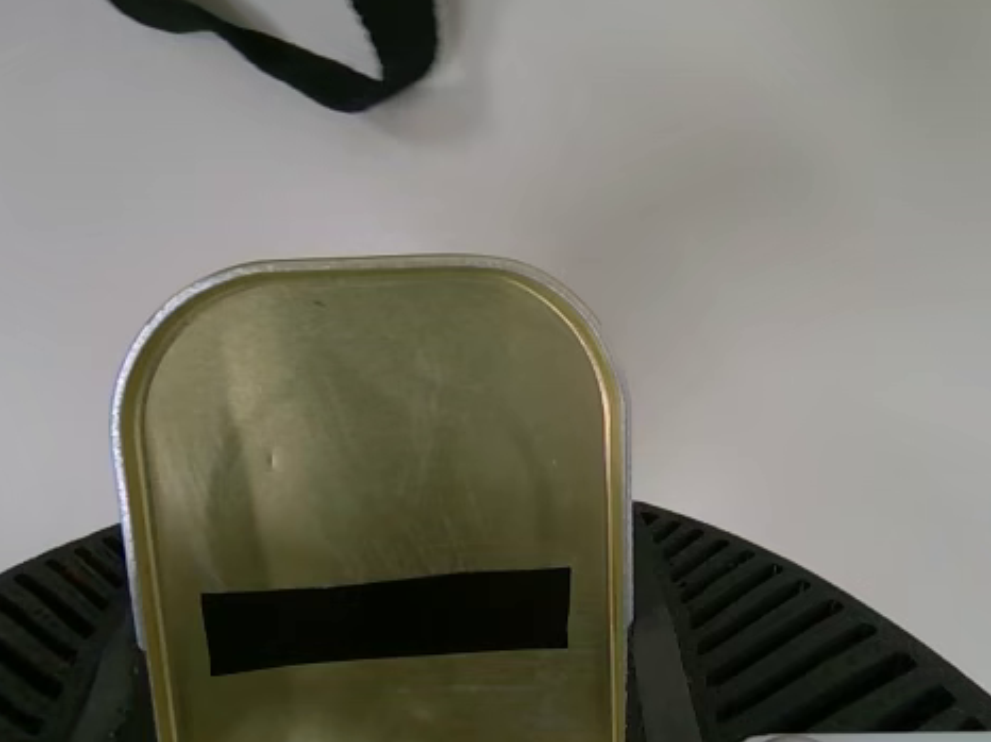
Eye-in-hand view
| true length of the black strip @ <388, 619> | 1.6 inches |
